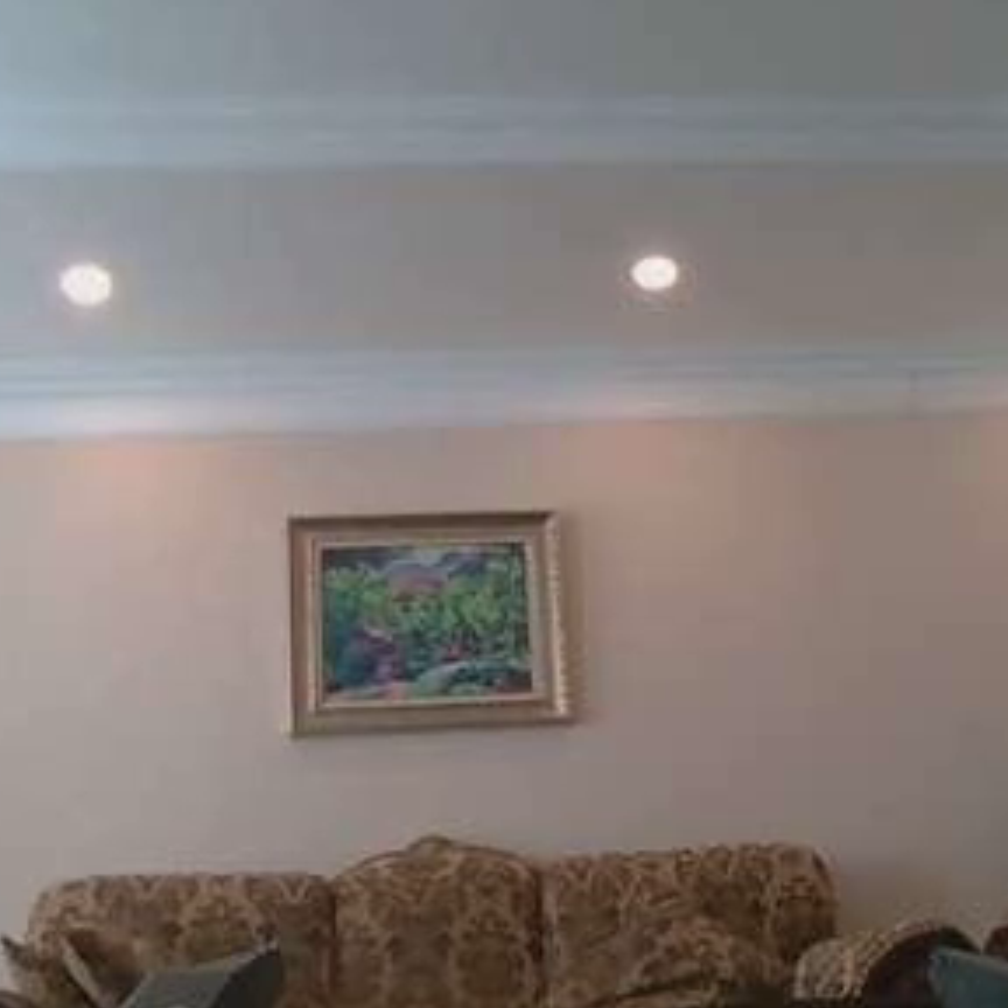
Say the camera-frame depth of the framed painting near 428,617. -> 3.738 metres
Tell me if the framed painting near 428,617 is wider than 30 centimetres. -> yes
